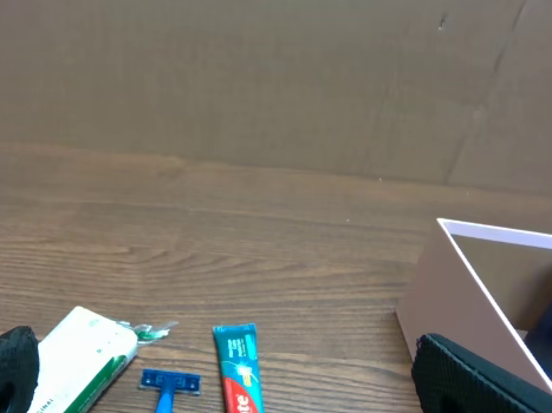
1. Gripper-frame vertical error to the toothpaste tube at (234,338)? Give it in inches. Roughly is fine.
Down 6 in.
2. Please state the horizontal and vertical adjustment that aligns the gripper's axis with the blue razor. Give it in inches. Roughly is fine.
Left 2 in; down 6 in.
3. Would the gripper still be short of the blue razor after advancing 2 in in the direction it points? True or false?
True.
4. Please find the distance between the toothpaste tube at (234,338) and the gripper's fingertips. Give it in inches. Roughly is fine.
About 8 in.
